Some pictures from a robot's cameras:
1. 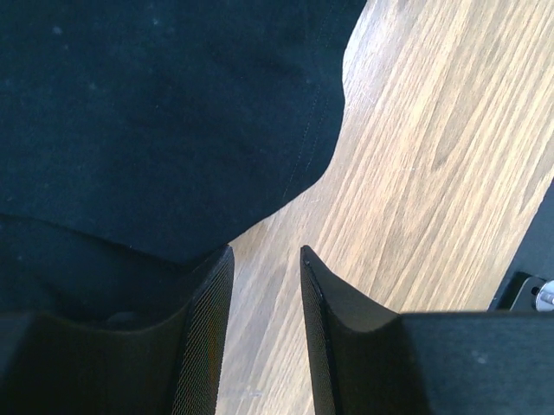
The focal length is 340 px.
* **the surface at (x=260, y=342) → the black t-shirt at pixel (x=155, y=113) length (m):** 0.13
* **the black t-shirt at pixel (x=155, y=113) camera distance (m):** 0.13
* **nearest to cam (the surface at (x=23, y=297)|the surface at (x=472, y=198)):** surface at (x=23, y=297)
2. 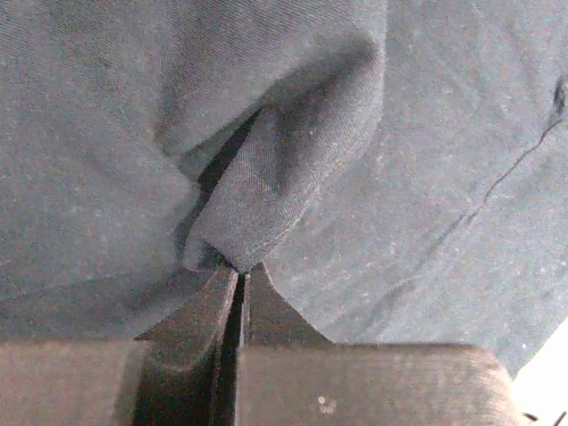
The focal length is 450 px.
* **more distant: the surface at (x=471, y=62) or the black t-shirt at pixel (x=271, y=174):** surface at (x=471, y=62)
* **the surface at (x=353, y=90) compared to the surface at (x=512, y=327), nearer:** surface at (x=353, y=90)
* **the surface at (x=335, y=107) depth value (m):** 0.11
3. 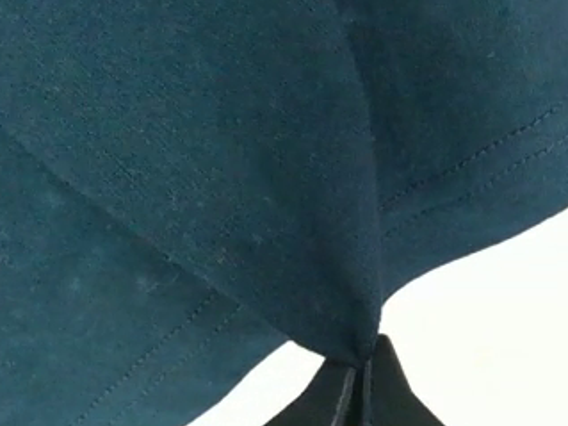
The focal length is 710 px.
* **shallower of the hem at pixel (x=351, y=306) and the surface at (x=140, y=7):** surface at (x=140, y=7)
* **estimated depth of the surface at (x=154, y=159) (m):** 0.13
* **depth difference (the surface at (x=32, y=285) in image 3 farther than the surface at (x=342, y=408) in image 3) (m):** 0.05
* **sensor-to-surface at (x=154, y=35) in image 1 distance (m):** 0.12
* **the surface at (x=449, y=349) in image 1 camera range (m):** 0.03
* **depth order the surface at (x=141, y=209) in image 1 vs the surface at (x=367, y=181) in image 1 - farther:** surface at (x=367, y=181) in image 1
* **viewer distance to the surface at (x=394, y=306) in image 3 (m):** 0.17
